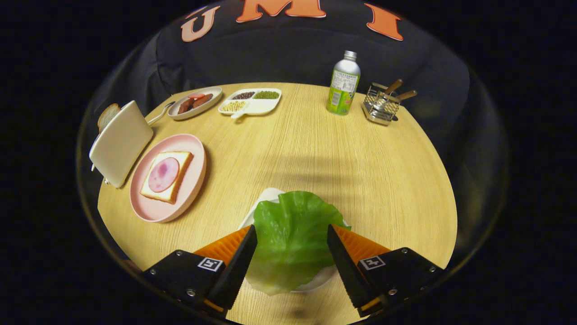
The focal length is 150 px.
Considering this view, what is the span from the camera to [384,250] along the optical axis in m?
0.079

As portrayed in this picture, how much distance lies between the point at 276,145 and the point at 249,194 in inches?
4.53

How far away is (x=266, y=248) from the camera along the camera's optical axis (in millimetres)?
134

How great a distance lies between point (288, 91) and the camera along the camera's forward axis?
1.356ft

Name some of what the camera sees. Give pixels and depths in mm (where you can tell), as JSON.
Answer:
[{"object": "small white tray", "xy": [266, 197]}, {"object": "big lettuce leaf", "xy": [292, 237], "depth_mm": 139}, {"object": "round wooden counter", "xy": [343, 158], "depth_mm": 253}, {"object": "square bread slice", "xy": [176, 178], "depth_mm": 197}, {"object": "boxy cream toaster", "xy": [121, 142]}]

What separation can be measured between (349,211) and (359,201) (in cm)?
2.4

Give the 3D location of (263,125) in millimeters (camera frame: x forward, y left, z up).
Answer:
(302, 64, 105)

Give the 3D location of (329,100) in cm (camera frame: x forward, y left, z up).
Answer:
(31.2, -8.7, 18.5)

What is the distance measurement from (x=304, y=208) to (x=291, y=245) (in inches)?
1.97

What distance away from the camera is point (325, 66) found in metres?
0.432

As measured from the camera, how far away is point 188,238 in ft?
0.521

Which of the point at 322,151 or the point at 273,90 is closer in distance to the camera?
the point at 322,151

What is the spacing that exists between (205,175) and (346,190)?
0.238 m

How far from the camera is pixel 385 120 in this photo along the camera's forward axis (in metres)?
0.303

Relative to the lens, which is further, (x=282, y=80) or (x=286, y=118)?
(x=282, y=80)

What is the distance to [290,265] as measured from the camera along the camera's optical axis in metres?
0.121

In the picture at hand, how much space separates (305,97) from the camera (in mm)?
382

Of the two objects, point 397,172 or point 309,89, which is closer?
point 397,172
